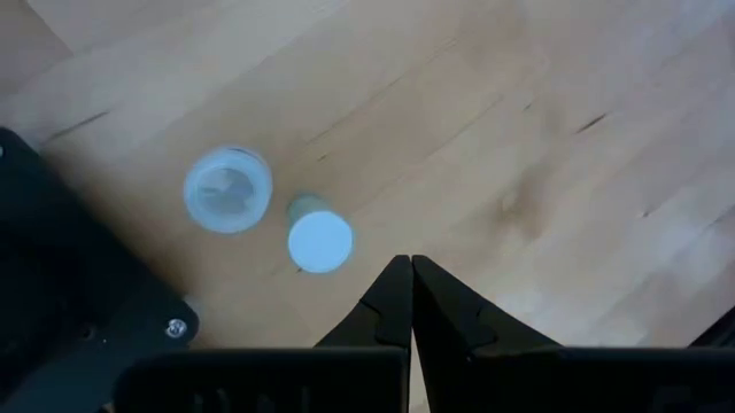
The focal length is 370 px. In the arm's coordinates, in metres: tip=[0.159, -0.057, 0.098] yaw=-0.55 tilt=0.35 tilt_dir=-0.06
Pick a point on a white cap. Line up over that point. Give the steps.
White cap: at (319, 234)
Spot straight below the gripper: (358, 234)
Error right in the picture ≈ -0.017 m
Error up in the picture ≈ 0.000 m
Picture right, in the arm's axes = (cos(yaw), sin(yaw)) = (cos(-0.55), sin(-0.55)) = (0.853, -0.523)
Picture up, in the arm's axes = (-sin(yaw), cos(yaw)) = (0.523, 0.853)
Move = error right × picture right + error up × picture up = -0.017 × (0.853, -0.523) + 0.000 × (0.523, 0.853) = (-0.015, 0.009) m
New position = tip + move = (0.159, -0.057) + (-0.015, 0.009) = (0.144, -0.048) m
Length of the move = √((-0.015)² + 0.009²) = 0.017 m
Lined up before moving (within 0.02 m)? 0.017 < 0.02, so yes
